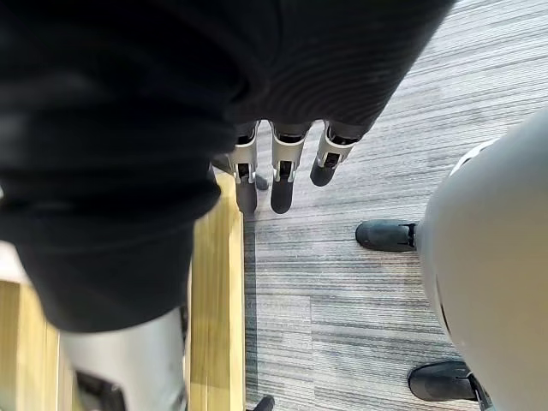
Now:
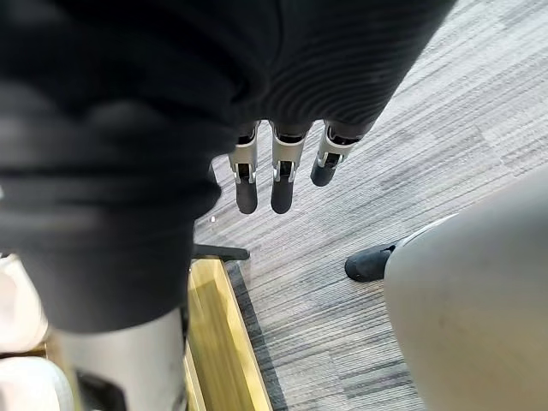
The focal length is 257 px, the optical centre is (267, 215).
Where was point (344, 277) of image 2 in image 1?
[351, 239]
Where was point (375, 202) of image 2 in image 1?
[414, 177]
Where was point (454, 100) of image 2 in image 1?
[545, 98]
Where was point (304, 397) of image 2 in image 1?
[274, 326]
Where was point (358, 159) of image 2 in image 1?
[416, 127]
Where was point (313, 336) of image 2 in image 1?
[301, 280]
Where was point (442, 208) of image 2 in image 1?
hidden
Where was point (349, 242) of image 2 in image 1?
[370, 207]
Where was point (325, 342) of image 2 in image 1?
[310, 288]
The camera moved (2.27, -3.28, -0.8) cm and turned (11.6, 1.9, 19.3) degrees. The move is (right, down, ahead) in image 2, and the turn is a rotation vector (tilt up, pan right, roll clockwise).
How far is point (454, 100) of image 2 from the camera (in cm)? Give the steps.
Same point in image 1: (545, 98)
Lens distortion: too large to triangulate
Depth by eye ≈ 48.7 cm
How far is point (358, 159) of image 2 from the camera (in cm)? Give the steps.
Same point in image 1: (416, 127)
Lens distortion: small
With the camera's turn undone = (416, 127) rotated by (-11.6, -1.9, -19.3) degrees = (370, 143)
Parallax in y = 143 - 159 = -16 px
Pixels from centre = 143 - 215 = -72 px
Depth = (focal length × move down - pixels from centre × move ahead) / parallax = (257 × (-3.28) - (-72) × (-0.8)) / (-16) = (-842.96 - 57.6) / (-16) = -900.56 / (-16) = 56.3 cm
